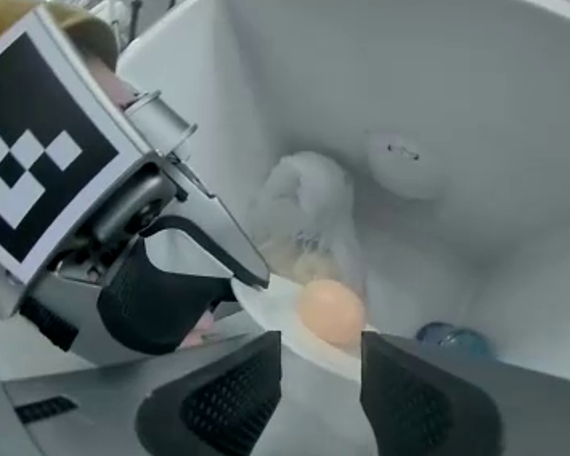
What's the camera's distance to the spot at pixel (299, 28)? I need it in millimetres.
182 millimetres
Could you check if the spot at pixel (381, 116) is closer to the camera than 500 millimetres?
Yep
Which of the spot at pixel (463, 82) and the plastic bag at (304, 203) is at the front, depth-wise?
The spot at pixel (463, 82)
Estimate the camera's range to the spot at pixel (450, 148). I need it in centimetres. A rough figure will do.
19 centimetres
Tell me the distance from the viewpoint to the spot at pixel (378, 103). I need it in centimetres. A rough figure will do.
21 centimetres
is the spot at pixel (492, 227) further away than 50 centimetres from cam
Nope
